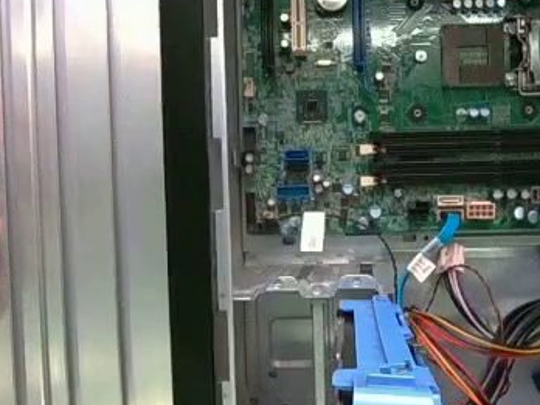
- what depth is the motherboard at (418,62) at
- 41.1 cm
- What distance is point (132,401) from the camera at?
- 45.9 cm
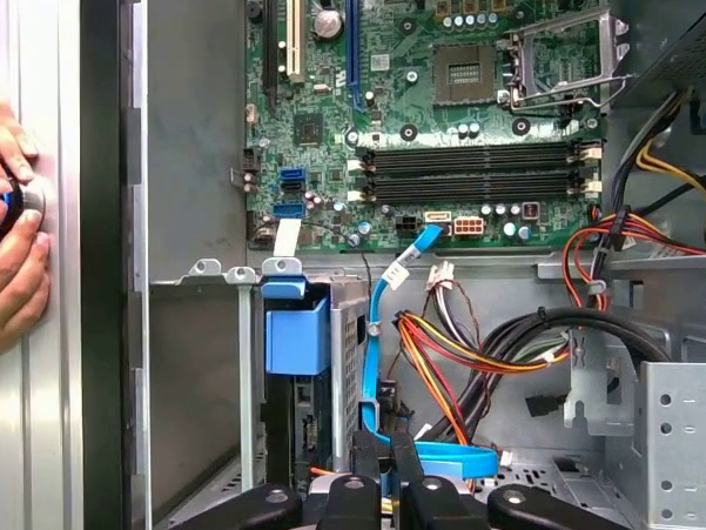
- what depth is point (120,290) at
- 18.9 cm
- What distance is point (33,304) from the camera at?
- 38.2 cm
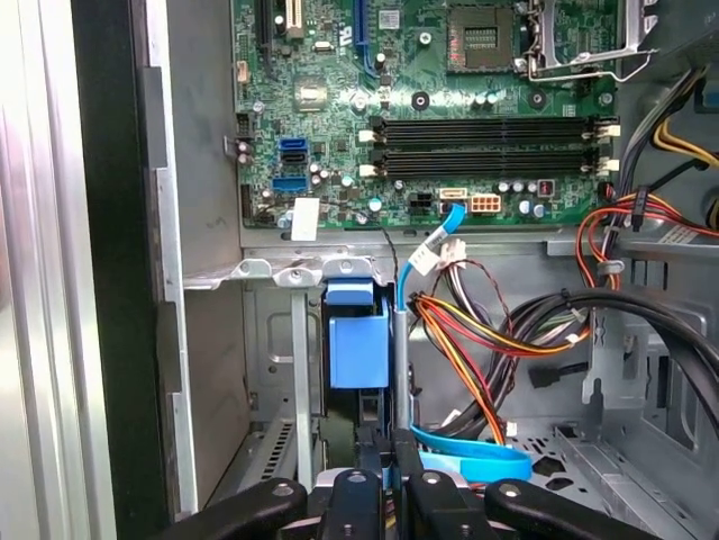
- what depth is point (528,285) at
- 31.0 cm
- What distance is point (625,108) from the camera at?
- 29.6 cm
